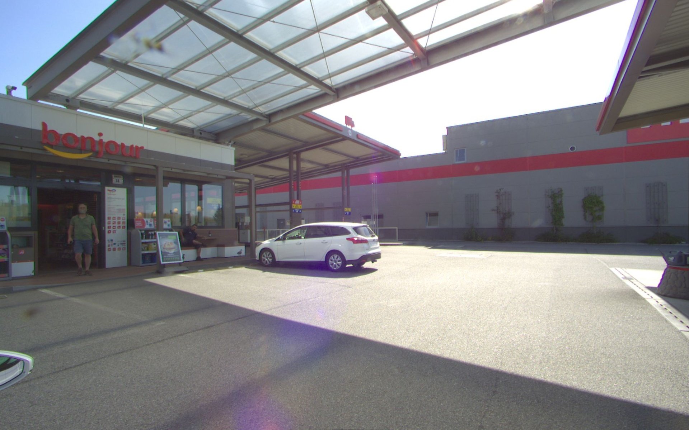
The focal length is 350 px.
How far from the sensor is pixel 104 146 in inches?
356

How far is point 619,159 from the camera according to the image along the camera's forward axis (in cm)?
2329

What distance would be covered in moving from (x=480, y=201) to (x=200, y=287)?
80.2 ft

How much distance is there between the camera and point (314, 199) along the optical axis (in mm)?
36321

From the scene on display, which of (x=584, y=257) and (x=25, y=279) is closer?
(x=25, y=279)

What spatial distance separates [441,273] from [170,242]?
26.5 feet

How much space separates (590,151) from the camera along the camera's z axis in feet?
79.3

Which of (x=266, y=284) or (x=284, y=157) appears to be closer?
(x=266, y=284)

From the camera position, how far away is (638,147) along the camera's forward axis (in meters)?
22.8

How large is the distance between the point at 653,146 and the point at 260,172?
2694 cm

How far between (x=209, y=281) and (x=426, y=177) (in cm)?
2427

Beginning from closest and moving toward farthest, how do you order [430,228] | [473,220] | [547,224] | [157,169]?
[157,169] < [547,224] < [473,220] < [430,228]

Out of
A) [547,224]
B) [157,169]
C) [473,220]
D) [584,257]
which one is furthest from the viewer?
[473,220]

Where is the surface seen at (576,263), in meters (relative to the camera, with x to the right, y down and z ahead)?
(8.78, 1.54, 13.36)

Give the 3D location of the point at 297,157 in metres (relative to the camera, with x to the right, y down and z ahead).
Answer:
(-3.28, -4.29, 24.41)

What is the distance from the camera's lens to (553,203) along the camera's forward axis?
2524cm

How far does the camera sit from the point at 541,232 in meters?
25.6

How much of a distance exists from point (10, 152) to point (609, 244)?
29.4 m

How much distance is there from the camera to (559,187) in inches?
987

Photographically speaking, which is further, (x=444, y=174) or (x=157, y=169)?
(x=444, y=174)

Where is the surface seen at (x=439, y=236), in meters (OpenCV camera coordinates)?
(7.94, 1.18, 29.49)

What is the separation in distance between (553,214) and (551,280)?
1844 centimetres

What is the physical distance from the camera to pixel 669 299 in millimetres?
7092
